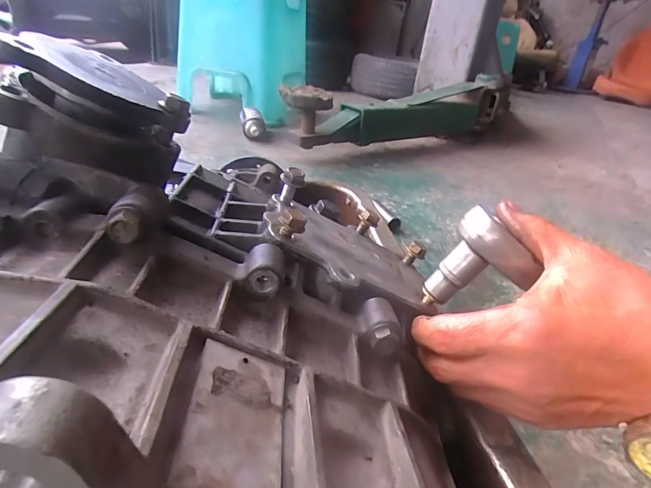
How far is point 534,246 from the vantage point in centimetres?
22.3

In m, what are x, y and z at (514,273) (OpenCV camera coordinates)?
(0.108, 0.017, 0.235)

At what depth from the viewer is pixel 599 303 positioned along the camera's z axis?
7.37 inches

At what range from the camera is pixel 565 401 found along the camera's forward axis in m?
0.195

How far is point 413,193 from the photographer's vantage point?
876 mm

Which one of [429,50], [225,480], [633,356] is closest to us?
[225,480]

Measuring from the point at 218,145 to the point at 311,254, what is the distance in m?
0.853

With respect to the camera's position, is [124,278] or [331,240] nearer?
[124,278]

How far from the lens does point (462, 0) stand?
4.486 feet

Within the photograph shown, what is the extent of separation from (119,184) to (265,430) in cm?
13.6

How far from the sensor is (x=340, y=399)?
178 mm

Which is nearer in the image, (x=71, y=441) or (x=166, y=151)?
(x=71, y=441)

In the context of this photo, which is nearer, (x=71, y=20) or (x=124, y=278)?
(x=124, y=278)

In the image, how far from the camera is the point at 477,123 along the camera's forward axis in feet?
4.485

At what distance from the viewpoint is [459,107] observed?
124.2 cm

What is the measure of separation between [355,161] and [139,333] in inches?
37.11

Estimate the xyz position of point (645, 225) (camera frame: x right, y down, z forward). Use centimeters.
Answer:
(67.2, -3.9, 86.2)

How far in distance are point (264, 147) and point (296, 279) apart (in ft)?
2.792

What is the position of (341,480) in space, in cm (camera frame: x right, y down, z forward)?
(0.6, 8.7, 15.1)

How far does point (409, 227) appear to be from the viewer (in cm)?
73.4

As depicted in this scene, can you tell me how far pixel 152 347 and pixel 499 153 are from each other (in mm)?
1378

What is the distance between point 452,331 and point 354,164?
2.797 feet

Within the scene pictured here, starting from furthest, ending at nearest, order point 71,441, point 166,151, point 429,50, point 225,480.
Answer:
1. point 429,50
2. point 166,151
3. point 225,480
4. point 71,441
